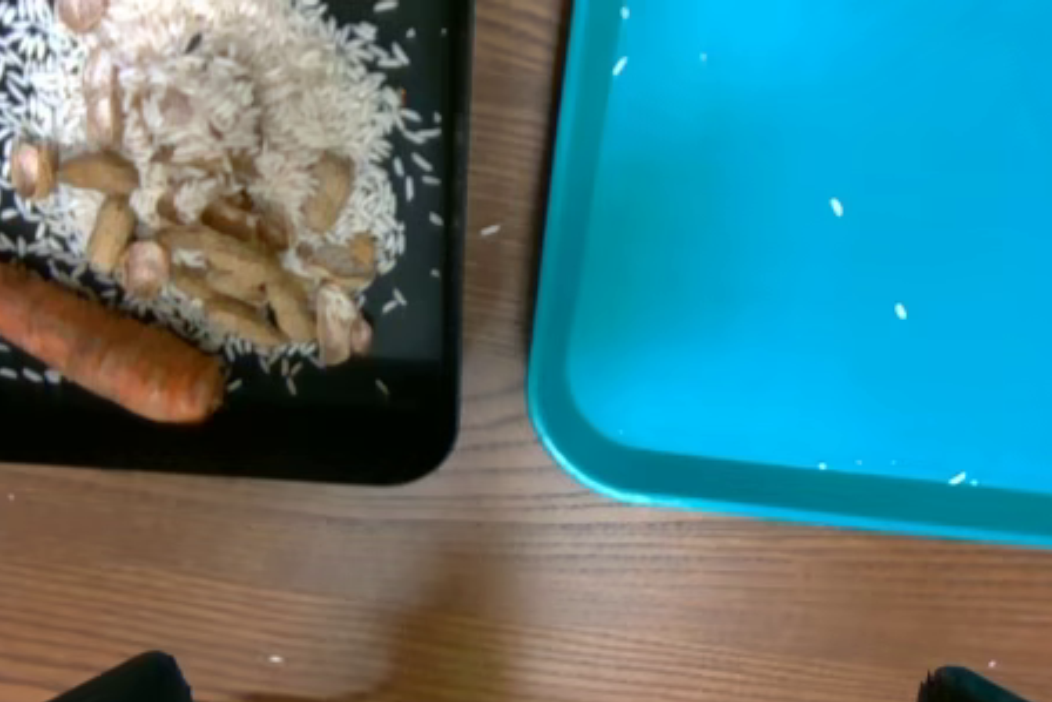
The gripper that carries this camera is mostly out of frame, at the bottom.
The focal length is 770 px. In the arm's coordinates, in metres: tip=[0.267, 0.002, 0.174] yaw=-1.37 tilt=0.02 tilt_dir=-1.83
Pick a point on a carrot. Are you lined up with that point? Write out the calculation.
Carrot: pixel (120, 355)
Spot straight below the gripper: (544, 294)
Offset right in the picture: about -0.133 m
Offset up in the picture: about -0.015 m
Picture right, in the arm's axes = (cos(yaw), sin(yaw)) = (cos(-1.37), sin(-1.37)) = (0.199, -0.980)
Picture up, in the arm's axes = (-sin(yaw), cos(yaw)) = (0.980, 0.199)
Move = offset right * picture right + offset up * picture up = -0.133 * (0.199, -0.980) + (-0.015) * (0.980, 0.199) = (-0.041, 0.127) m
New position = tip + move = (0.267, 0.002) + (-0.041, 0.127) = (0.226, 0.129) m
Distance to move = sqrt((-0.041)^2 + 0.127^2) = 0.133 m
Lined up (within 0.02 m)? 0.133 >= 0.02, so no
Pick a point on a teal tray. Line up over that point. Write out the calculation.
Teal tray: pixel (919, 297)
Spot straight below the gripper: (544, 294)
Offset right in the picture: about 0.128 m
Offset up in the picture: about -0.004 m
Picture right, in the arm's axes = (cos(yaw), sin(yaw)) = (cos(-1.37), sin(-1.37)) = (0.199, -0.980)
Picture up, in the arm's axes = (-sin(yaw), cos(yaw)) = (0.980, 0.199)
Move = offset right * picture right + offset up * picture up = 0.128 * (0.199, -0.980) + (-0.004) * (0.980, 0.199) = (0.022, -0.126) m
New position = tip + move = (0.267, 0.002) + (0.022, -0.126) = (0.289, -0.124) m
Distance to move = sqrt(0.022^2 + (-0.126)^2) = 0.128 m
Lined up already (within 0.02 m)? 0.128 >= 0.02, so no
